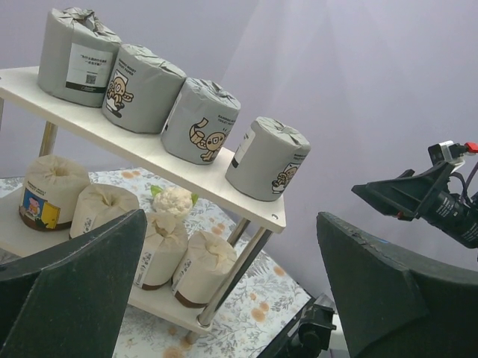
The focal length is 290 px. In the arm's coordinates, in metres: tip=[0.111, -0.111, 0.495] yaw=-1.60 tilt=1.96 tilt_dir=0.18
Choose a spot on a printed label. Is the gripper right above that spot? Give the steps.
Printed label: pixel (90, 65)
Going straight down, the gripper lands: below the image
Error right in the image ≈ -0.216 m
Error up in the image ≈ 0.340 m
Image right, in the arm's axes = (cos(yaw), sin(yaw)) = (cos(-1.60), sin(-1.60)) = (-0.029, -1.000)
Image up, in the arm's axes = (-sin(yaw), cos(yaw)) = (1.000, -0.029)
Move = error right × image right + error up × image up = -0.216 × (-0.029, -1.000) + 0.340 × (1.000, -0.029) = (0.346, 0.206) m
Target = tip + move = (0.111, -0.111) + (0.346, 0.206) = (0.457, 0.095) m
Distance to move = √(0.346² + 0.206²) = 0.403 m
Lined up (within 0.02 m)? 0.403 ≥ 0.02, so no
